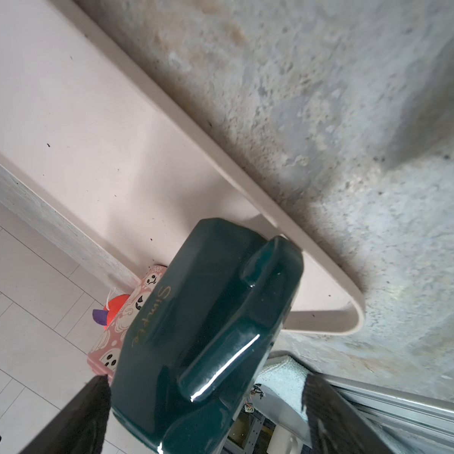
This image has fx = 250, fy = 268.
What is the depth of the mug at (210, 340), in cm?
13.2
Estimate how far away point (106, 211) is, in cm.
26.5
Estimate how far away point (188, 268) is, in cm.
14.3
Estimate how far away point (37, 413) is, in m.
0.656
